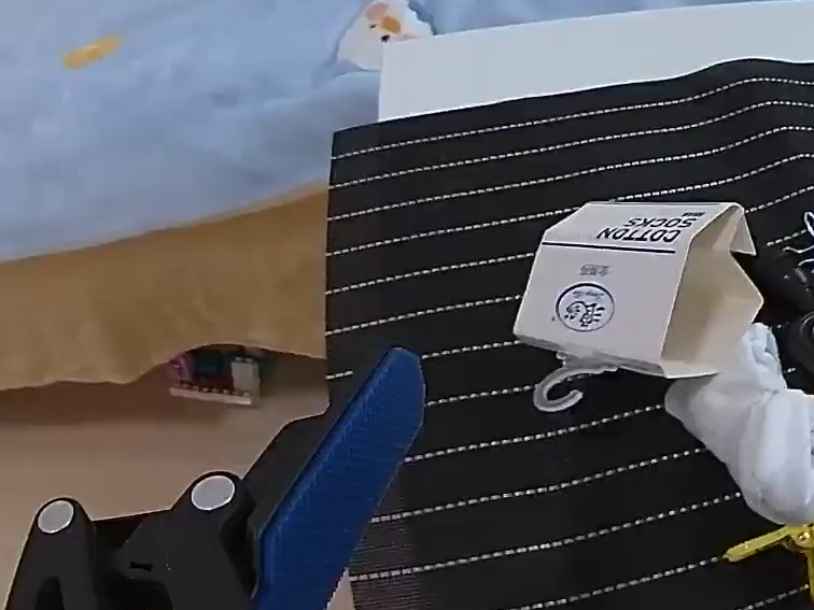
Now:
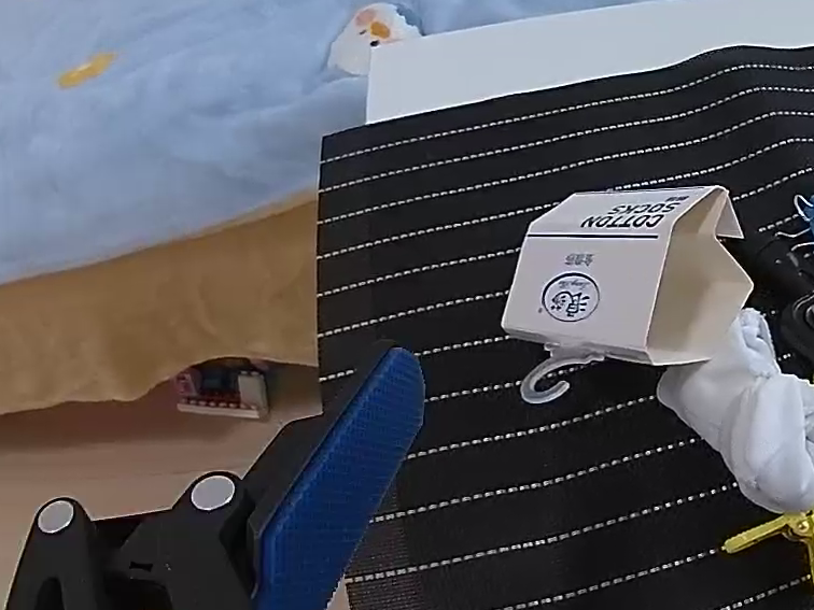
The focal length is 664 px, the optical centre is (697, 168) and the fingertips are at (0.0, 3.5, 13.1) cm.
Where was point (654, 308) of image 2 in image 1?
[669, 323]
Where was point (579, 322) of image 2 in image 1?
[593, 332]
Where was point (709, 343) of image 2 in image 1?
[718, 357]
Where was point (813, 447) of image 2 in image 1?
out of view
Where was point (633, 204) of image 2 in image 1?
[649, 218]
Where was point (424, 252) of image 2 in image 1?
[435, 253]
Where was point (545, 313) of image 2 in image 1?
[558, 322]
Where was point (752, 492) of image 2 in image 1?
[756, 503]
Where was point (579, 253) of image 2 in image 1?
[595, 264]
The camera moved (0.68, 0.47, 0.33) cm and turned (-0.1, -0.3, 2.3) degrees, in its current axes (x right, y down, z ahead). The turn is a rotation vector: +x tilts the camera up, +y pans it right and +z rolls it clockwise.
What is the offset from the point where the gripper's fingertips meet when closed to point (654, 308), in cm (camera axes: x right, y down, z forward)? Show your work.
In image 1: (669, 323)
Lens distortion: small
Without the rotation = (669, 323) rotated by (0.1, 0.3, -2.3) degrees = (679, 323)
Disparity in x = 679 - 654 = 25 px
Pixels from centre = 679 - 697 = -18 px
Depth = (focal length * move right - pixels from centre * move ahead) / disparity = (664 * 0.68 - (-18) * 0.33) / 25 = (451.52 - (-5.94)) / 25 = 457.46 / 25 = 18.3 cm
Right of the camera = (x - centre x) * depth / focal length = (654 - 697) * 18.3 / 664 = -1.2 cm
Down from the camera = (y - centre y) * depth / focal length = (308 - 168) * 18.3 / 664 = 3.9 cm
Offset = (right, down, depth) - fingertips = (-1.2, 3.9, 18.3) - (0.0, 3.5, 13.1) = (-1.2, 0.4, 5.2) cm
Between the fingers? no
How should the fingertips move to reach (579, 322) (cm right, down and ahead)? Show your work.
In image 1: (593, 332)
Lens distortion: small
Without the rotation = (593, 332) rotated by (0.1, 0.3, -2.3) degrees = (603, 335)
Disparity in x = 603 - 579 = 24 px
Pixels from centre = 603 - 697 = -94 px
Depth = (focal length * move right - pixels from centre * move ahead) / disparity = (664 * 0.68 - (-94) * 0.33) / 24 = (451.52 - (-31.02)) / 24 = 482.54 / 24 = 20.1 cm
Right of the camera: about -3.7 cm
Down from the camera: about 4.8 cm
Offset = (right, down, depth) - fingertips = (-3.7, 4.8, 20.1) - (0.0, 3.5, 13.1) = (-3.7, 1.3, 7.0) cm
Between the fingers? no
